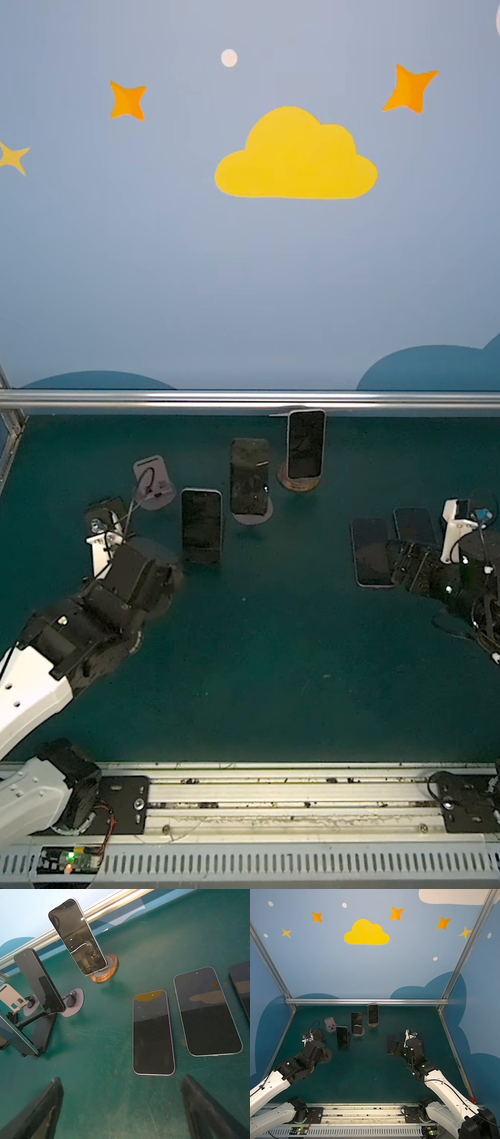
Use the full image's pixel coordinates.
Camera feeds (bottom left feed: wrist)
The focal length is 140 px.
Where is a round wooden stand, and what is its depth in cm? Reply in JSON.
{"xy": [109, 974], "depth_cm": 37.7}
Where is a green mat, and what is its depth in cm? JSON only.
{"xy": [107, 1045], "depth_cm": 29.4}
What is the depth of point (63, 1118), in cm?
26.9
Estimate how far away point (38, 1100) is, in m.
0.071
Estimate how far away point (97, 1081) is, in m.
0.271
